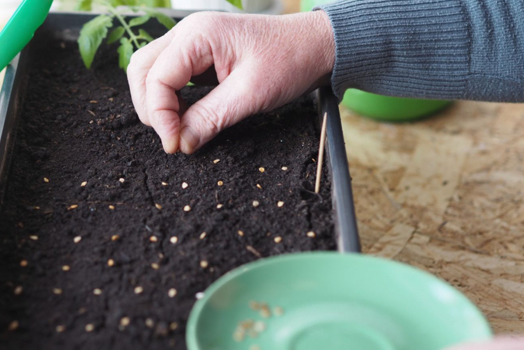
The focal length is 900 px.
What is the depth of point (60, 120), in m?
0.512
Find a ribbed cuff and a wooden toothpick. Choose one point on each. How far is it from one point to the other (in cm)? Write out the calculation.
Ribbed cuff: at (401, 43), depth ≈ 48.4 cm
Wooden toothpick: at (321, 153), depth ≈ 45.7 cm
Offset across the image ≈ 7.5 cm
Depth offset = 48.4 − 45.7 = 2.7 cm
Total distance = √(offset across the image² + depth offset²) = √(7.5² + 2.7²) = 8.0 cm
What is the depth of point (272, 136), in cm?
49.6
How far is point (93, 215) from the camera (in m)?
0.444
